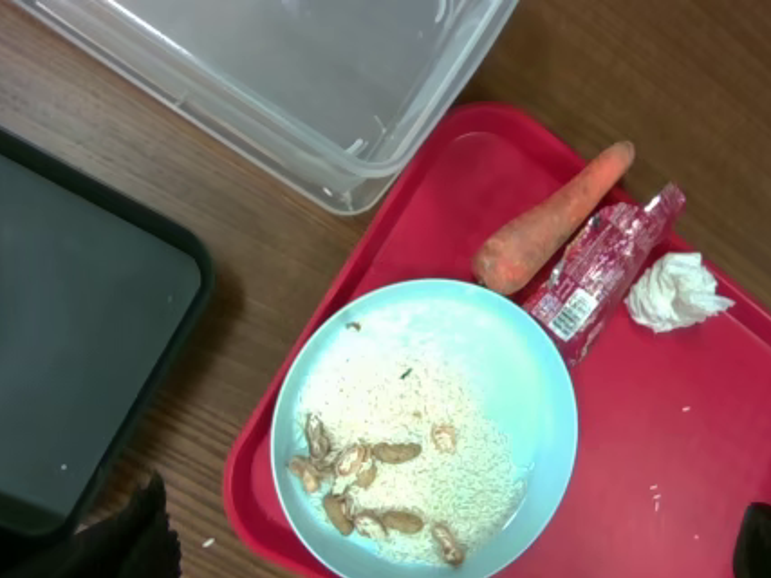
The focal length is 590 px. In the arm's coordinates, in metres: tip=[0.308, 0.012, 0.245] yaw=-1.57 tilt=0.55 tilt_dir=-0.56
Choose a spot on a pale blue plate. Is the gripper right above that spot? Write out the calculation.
Pale blue plate: pixel (501, 344)
Where the gripper would land: (318, 385)
Gap right in the picture ~ 0.110 m
Gap up in the picture ~ 0.025 m
Picture right, in the arm's axes = (cos(yaw), sin(yaw)) = (cos(-1.57), sin(-1.57)) = (0.001, -1.000)
Picture up, in the arm's axes = (-sin(yaw), cos(yaw)) = (1.000, 0.001)
Move = gap right * picture right + gap up * picture up = 0.110 * (0.001, -1.000) + 0.025 * (1.000, 0.001) = (0.025, -0.110) m
Goal = tip + move = (0.308, 0.012) + (0.025, -0.110) = (0.333, -0.098) m
Distance to move = sqrt(0.025**2 + (-0.110)**2) = 0.113 m
Lined up (within 0.02 m)? 0.113 >= 0.02, so no
